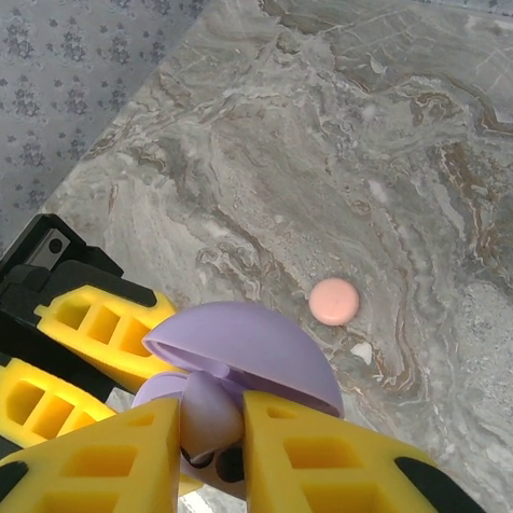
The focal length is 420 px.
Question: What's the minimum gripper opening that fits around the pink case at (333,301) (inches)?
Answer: 1.9

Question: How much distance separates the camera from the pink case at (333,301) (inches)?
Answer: 16.7

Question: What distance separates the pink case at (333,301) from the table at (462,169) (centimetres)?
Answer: 19.8

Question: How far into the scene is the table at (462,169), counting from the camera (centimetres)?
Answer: 44.0

